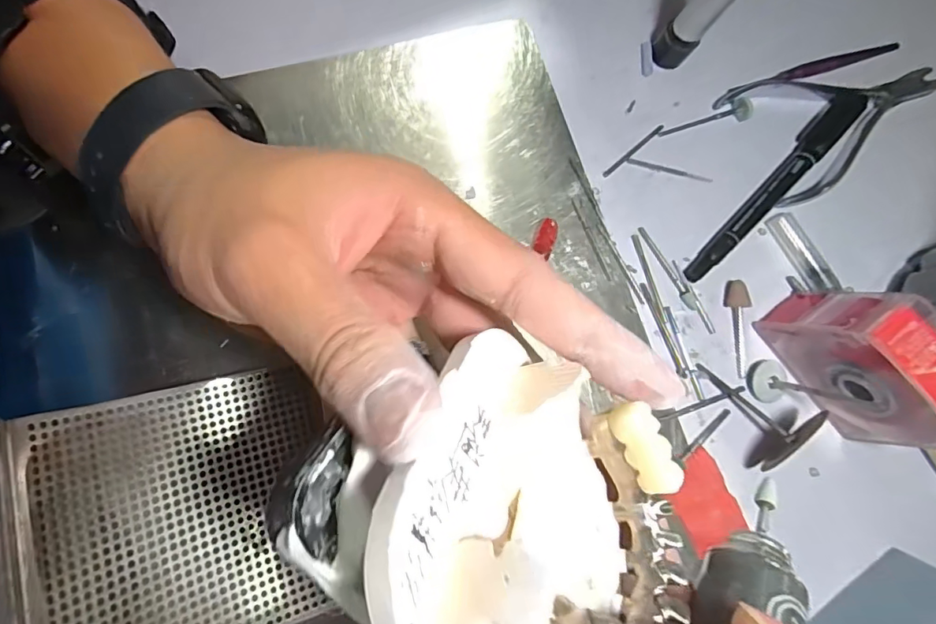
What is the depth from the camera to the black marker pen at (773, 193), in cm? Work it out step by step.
Edges: (858, 89), (695, 283)
Physical size parallel to the image plane ≈ 12.6 cm
Apparent size = sqrt((858 - 695)^2 + (283 - 89)^2) = 253 px
Focal length ≈ 500 px
Depth = focal length * physical size / apparent size = 500 * 12.6 / 253 = 24.9 cm
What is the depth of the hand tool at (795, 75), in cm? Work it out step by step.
Edges: (715, 102), (895, 42)
Physical size parallel to the image plane ≈ 10.2 cm
Apparent size = sqrt((895 - 715)^2 + (102 - 42)^2) = 190 px
Depth = focal length * physical size / apparent size = 500 * 10.2 / 190 = 26.8 cm
